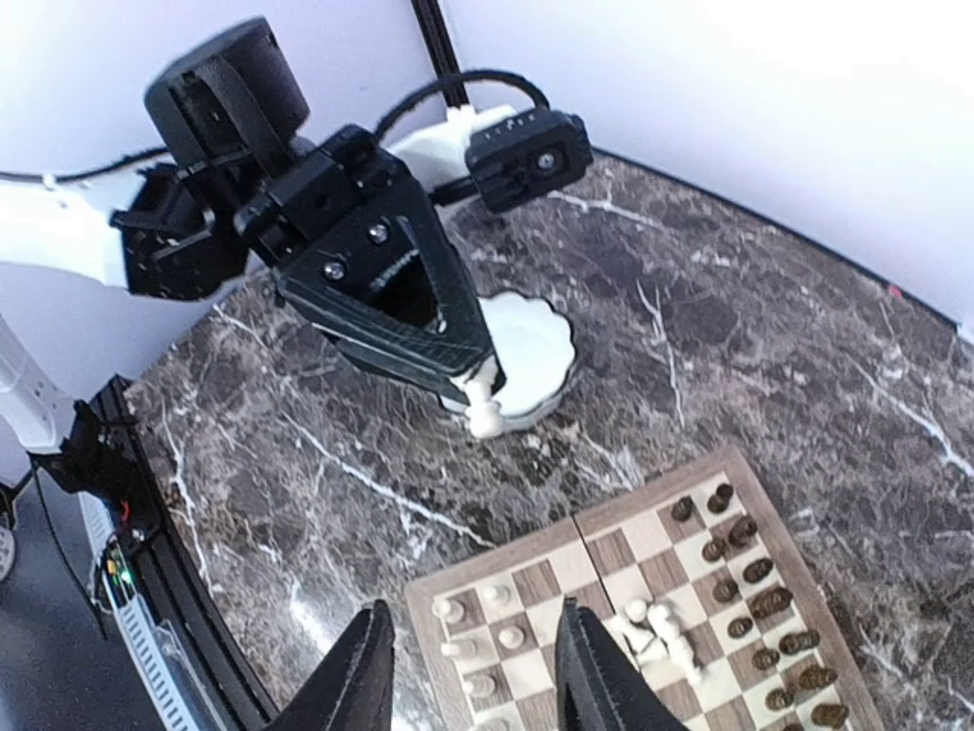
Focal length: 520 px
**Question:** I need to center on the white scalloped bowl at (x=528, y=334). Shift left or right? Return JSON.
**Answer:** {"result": "right"}

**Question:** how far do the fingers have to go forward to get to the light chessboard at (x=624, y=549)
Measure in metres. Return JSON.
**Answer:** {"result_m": 0.20}

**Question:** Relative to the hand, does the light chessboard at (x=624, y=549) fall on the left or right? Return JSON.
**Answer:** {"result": "right"}

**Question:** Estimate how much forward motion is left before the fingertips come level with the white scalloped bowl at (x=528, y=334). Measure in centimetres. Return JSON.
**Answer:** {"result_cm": 41}

